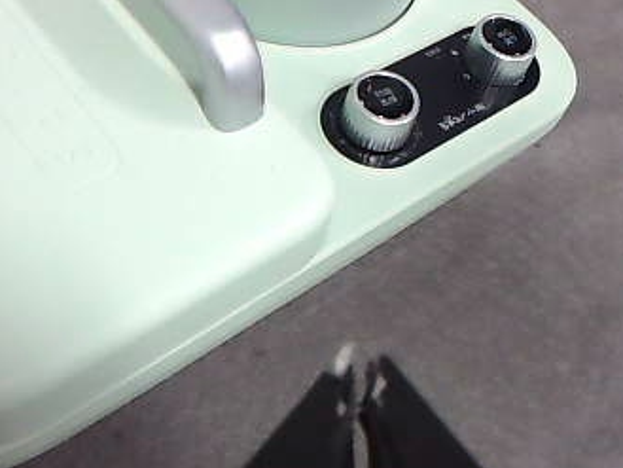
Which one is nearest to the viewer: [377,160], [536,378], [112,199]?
[112,199]

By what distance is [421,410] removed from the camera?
0.102m

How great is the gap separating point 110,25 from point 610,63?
1.087 feet

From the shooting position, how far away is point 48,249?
29.7 cm

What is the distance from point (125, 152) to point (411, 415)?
0.780 ft

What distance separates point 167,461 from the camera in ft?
1.157

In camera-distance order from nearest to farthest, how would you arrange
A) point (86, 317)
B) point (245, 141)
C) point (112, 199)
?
1. point (86, 317)
2. point (112, 199)
3. point (245, 141)

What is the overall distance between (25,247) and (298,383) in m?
0.137

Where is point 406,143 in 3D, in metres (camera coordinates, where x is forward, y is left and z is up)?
(0.388, -0.043, 0.041)

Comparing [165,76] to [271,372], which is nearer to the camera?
[165,76]

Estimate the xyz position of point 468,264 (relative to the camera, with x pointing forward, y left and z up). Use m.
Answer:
(0.431, -0.079, -0.015)

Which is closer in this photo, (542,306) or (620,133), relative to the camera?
(542,306)

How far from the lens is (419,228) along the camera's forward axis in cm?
43.6

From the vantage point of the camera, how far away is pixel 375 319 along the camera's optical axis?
0.404 meters

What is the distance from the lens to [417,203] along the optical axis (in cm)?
37.4

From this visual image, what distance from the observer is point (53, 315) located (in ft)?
0.942

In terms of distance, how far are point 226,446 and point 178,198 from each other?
0.360 feet

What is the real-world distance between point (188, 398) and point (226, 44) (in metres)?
0.150

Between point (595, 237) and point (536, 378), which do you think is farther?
point (595, 237)

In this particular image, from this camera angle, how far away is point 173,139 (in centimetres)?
32.7

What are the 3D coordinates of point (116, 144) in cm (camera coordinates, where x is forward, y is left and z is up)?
(32.2, 7.2, 3.3)

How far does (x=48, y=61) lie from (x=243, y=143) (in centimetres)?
8.2

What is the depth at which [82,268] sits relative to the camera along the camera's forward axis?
296mm
